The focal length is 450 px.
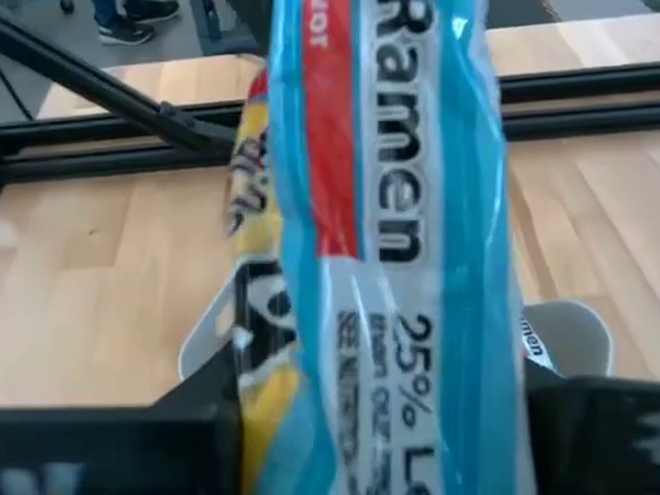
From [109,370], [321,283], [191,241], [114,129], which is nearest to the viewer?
[321,283]

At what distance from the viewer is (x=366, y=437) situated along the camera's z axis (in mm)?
56

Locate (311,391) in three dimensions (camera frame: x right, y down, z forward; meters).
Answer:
(-0.002, 0.018, 0.058)

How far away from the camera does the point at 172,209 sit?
389 millimetres

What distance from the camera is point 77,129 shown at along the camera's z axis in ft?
1.396

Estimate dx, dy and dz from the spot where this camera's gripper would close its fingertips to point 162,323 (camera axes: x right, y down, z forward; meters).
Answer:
(-0.125, 0.038, 0.215)

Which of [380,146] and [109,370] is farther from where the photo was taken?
[109,370]

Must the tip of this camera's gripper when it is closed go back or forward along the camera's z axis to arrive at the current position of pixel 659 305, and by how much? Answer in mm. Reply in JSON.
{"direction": "forward", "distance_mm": 216}

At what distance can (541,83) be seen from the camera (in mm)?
438

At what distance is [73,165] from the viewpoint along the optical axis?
41.1 centimetres

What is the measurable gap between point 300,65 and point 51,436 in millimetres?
53

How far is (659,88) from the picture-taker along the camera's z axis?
1.446 feet

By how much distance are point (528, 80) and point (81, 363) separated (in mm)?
460

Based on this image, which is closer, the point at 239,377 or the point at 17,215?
the point at 239,377

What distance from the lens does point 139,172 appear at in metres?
0.417

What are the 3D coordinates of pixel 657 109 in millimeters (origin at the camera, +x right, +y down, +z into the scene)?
(288, -122, 420)

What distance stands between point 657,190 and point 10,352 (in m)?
0.523

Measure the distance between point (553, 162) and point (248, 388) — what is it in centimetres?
41.1

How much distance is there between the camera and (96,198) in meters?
0.400

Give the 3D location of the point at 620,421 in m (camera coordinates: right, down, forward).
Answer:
(0.025, 0.015, 0.041)

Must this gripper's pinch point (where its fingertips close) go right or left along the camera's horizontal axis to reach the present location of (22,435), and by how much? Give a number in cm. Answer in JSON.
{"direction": "left", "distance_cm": 2.5}

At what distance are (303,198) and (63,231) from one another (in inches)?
15.48

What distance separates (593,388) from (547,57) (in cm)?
52.8

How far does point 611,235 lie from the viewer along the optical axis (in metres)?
0.361

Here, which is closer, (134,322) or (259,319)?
(259,319)

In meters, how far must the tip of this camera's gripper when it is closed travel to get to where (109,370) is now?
0.259

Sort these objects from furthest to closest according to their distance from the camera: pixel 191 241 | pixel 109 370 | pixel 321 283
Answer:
1. pixel 191 241
2. pixel 109 370
3. pixel 321 283
